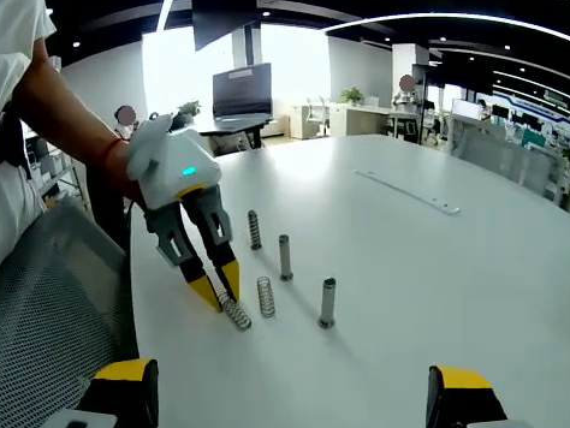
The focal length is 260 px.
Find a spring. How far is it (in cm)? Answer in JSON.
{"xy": [265, 284], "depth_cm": 28.5}
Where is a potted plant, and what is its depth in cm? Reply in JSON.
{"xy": [352, 95], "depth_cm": 392.0}
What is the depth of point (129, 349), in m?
0.247
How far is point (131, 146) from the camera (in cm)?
16.2
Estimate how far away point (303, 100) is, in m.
4.410
